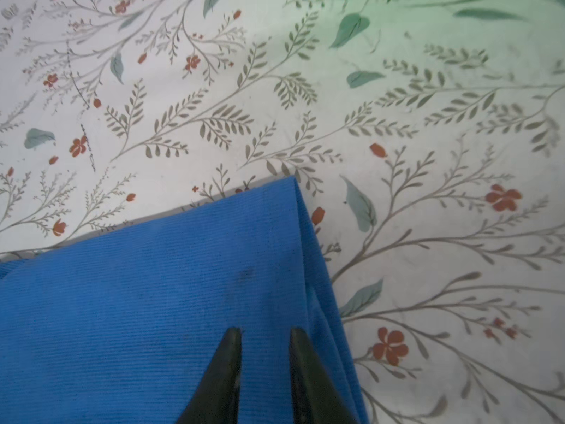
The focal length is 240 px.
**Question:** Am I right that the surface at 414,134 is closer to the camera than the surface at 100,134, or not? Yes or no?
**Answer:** Yes

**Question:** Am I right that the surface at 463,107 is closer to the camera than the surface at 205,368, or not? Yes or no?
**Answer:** No

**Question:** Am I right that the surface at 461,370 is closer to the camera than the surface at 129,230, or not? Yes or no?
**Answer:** Yes

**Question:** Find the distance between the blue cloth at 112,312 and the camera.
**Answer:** Approx. 12.6 cm

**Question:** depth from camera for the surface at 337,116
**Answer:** Approx. 15.0 cm

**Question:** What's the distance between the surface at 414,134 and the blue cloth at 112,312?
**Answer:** Approx. 19.5 cm

